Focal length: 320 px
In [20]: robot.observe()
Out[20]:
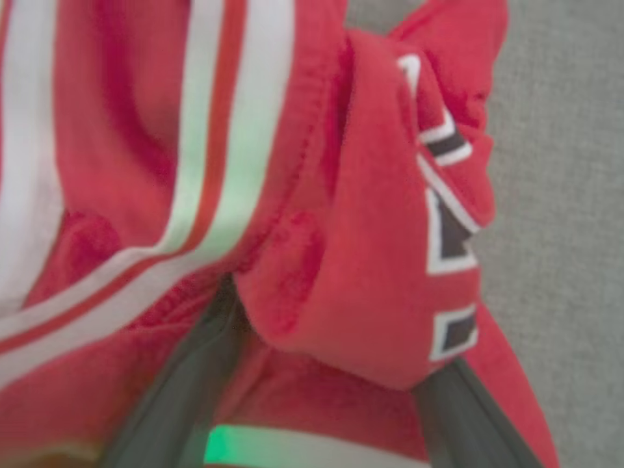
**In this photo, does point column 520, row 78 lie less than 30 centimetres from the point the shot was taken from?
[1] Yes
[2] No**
1

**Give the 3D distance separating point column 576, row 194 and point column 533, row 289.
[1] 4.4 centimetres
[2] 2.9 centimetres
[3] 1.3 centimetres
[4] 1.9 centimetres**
1

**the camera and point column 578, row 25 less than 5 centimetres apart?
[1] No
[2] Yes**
1

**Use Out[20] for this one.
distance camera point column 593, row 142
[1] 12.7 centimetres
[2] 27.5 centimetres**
1

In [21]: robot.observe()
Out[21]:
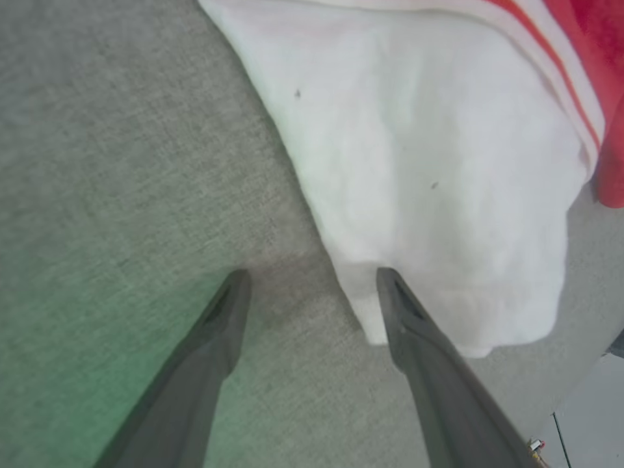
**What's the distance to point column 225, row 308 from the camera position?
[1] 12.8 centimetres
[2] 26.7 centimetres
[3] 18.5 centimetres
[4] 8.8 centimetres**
4

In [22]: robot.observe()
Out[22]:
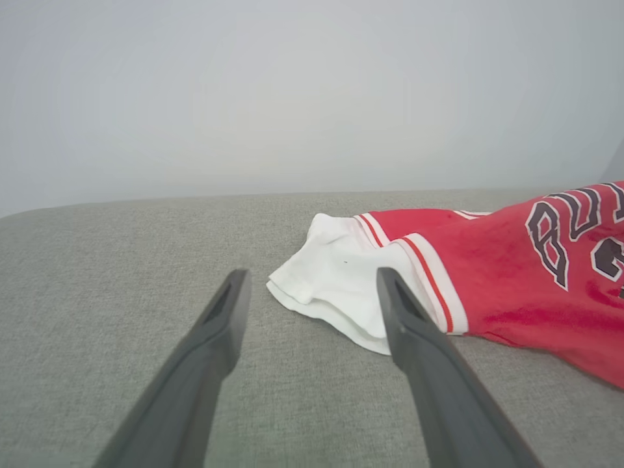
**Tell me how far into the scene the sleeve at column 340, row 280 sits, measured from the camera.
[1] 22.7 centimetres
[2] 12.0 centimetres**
1

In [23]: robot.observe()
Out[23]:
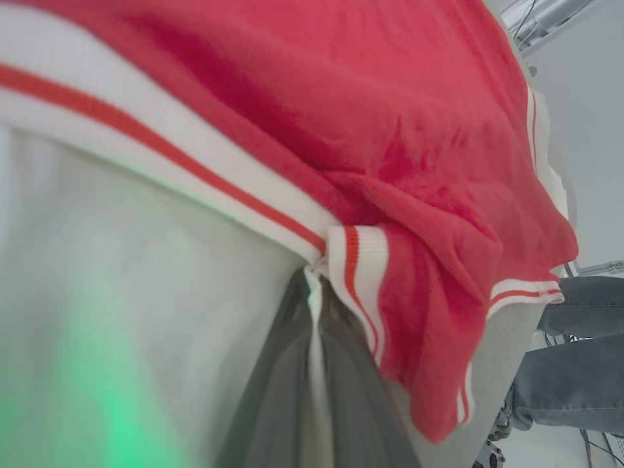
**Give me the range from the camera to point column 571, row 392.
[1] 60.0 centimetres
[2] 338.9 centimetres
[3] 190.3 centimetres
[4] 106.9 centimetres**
1

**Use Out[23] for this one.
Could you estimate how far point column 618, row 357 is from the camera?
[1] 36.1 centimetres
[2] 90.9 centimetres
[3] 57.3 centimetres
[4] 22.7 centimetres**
3

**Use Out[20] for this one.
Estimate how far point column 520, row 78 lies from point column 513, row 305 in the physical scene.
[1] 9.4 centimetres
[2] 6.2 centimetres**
1

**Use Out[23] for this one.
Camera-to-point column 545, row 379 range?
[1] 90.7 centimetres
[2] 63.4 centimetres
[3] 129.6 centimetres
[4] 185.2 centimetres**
2

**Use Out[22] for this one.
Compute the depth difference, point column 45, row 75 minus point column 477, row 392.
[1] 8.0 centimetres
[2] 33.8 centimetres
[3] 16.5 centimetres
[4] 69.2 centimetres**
2

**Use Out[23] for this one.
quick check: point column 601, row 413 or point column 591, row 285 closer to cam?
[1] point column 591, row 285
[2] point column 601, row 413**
2

